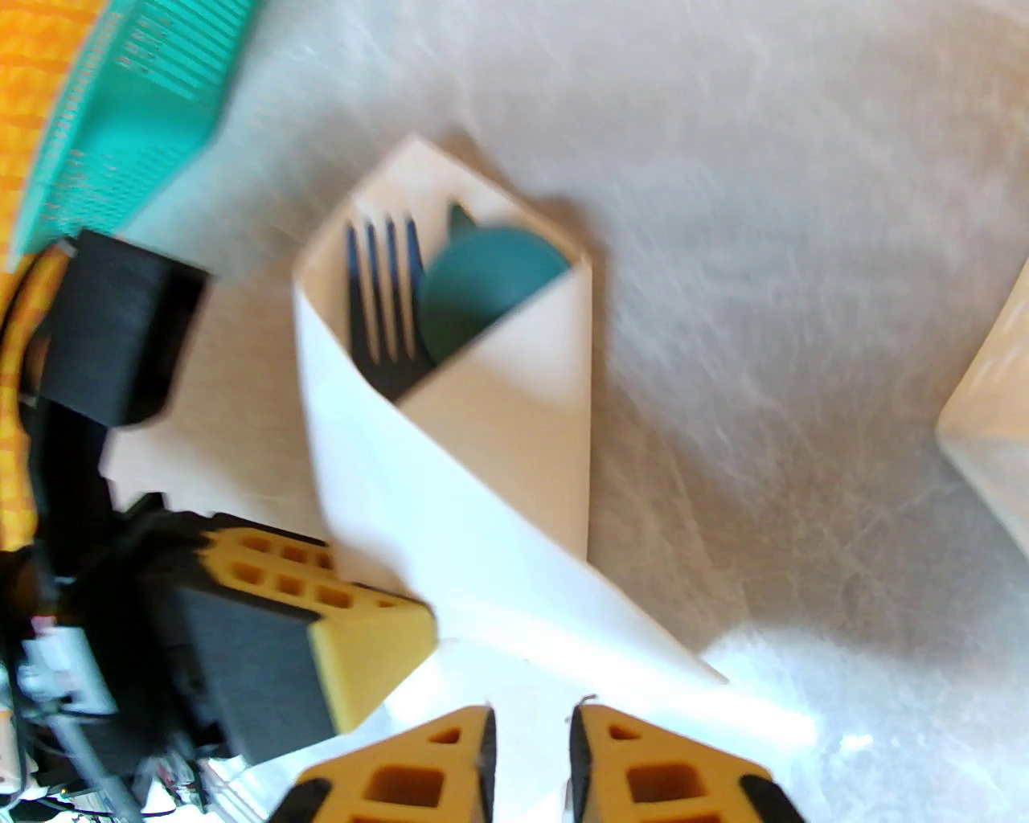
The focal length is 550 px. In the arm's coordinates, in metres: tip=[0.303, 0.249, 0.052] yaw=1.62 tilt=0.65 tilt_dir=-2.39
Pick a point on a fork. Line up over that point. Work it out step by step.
Fork: at (387, 353)
Going straight down, the gripper lands at: (610, 634)
Error right in the image ≈ -0.059 m
Error up in the image ≈ 0.074 m
Image right, in the arm's axes = (cos(yaw), sin(yaw)) = (cos(1.62), sin(1.62)) = (-0.049, 0.999)
Image up, in the arm's axes = (-sin(yaw), cos(yaw)) = (-0.999, -0.049)
Move = error right · image right + error up · image up = -0.059 · (-0.049, 0.999) + 0.074 · (-0.999, -0.049) = (-0.071, -0.063) m
Target = tip + move = (0.303, 0.249) + (-0.071, -0.063) = (0.232, 0.186) m
Distance to move = √((-0.071)² + (-0.063)²) = 0.095 m
Lined up already (within 0.02 m)? 0.095 ≥ 0.02, so no
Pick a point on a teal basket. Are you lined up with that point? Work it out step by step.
Teal basket: at (141, 104)
Going straight down, the gripper lands at: (610, 634)
Error right in the image ≈ -0.210 m
Error up in the image ≈ 0.224 m
Image right, in the arm's axes = (cos(yaw), sin(yaw)) = (cos(1.62), sin(1.62)) = (-0.049, 0.999)
Image up, in the arm's axes = (-sin(yaw), cos(yaw)) = (-0.999, -0.049)
Move = error right · image right + error up · image up = -0.210 · (-0.049, 0.999) + 0.224 · (-0.999, -0.049) = (-0.213, -0.221) m
Target = tip + move = (0.303, 0.249) + (-0.213, -0.221) = (0.090, 0.028) m
Distance to move = √((-0.213)² + (-0.221)²) = 0.307 m
Lined up (within 0.02 m)? 0.307 ≥ 0.02, so no
